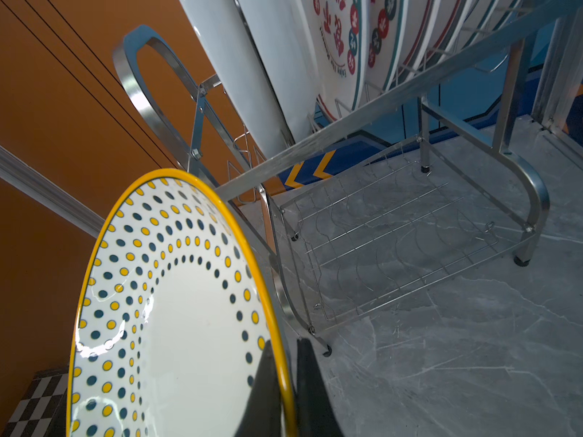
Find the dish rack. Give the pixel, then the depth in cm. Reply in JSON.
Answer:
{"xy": [369, 114], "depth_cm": 14.7}

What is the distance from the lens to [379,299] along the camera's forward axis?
402 millimetres

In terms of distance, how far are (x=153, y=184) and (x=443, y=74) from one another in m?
0.18

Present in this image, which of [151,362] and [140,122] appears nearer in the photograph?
[151,362]

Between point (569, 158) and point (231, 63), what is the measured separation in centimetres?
57.9

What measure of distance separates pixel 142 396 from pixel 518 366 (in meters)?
0.40

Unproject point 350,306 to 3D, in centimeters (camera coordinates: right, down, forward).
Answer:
(10.0, 13.8, 41.4)

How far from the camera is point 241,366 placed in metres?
0.13

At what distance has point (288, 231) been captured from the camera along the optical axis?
1.807ft

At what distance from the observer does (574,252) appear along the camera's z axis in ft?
1.09

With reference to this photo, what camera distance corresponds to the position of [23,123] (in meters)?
0.57

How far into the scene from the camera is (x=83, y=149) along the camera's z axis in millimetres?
615

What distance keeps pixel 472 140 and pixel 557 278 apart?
20.7cm

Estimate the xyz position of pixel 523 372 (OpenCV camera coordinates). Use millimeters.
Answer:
(273, 169, 288)

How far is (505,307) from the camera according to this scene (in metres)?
0.33

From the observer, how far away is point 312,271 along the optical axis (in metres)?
0.48

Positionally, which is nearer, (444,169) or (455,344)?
(455,344)

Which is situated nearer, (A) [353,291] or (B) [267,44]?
(B) [267,44]
